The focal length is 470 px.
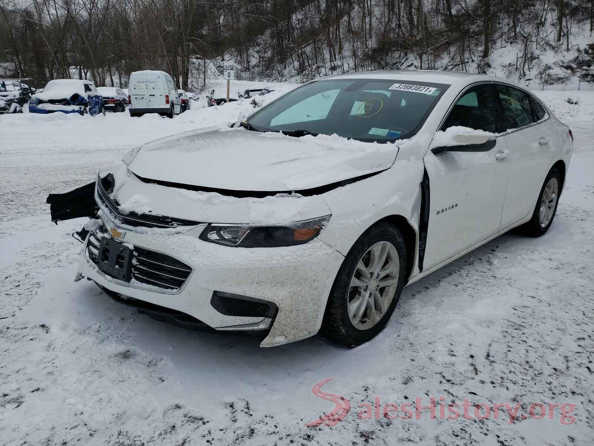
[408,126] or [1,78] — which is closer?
[408,126]

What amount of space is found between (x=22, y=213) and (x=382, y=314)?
13.4ft

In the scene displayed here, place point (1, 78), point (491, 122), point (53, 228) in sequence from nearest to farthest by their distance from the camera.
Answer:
point (491, 122)
point (53, 228)
point (1, 78)

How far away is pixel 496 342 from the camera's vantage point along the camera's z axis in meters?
2.68

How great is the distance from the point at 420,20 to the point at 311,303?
42.8 meters

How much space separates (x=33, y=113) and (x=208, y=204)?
14391mm

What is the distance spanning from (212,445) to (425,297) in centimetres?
188

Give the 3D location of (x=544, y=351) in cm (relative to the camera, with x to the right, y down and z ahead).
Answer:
(139, 72, 262)

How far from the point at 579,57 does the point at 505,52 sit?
5.38 metres

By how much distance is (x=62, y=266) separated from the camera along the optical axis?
358 centimetres

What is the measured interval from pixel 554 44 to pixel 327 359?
3739 cm

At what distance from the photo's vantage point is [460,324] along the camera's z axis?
2.88 meters

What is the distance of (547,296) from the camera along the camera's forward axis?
10.7 feet

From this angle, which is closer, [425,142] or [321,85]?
[425,142]

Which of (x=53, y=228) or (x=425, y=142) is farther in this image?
(x=53, y=228)

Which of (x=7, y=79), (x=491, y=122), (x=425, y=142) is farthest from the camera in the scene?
(x=7, y=79)

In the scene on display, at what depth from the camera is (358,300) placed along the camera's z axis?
252 cm

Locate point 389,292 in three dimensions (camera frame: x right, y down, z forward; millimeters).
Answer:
(545, 408, 2736)

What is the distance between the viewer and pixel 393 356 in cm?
253

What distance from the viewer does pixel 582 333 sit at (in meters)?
2.80

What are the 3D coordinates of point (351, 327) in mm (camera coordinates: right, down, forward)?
(291, 553, 2482)

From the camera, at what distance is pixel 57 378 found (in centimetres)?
227

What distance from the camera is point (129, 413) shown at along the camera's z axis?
205cm
